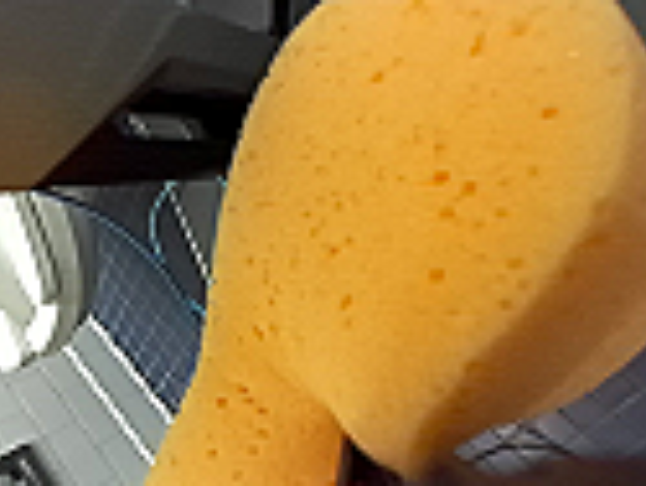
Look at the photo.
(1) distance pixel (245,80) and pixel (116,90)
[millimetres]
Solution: 91 mm
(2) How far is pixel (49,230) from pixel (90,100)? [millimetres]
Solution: 527 mm
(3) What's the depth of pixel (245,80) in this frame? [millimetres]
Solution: 237 mm
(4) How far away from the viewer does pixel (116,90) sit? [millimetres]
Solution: 158 mm
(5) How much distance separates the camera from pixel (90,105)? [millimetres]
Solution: 150 mm
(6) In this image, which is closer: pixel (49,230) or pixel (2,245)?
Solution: Pixel (49,230)
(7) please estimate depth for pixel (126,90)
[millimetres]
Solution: 164 mm
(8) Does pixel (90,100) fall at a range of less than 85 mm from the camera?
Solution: No
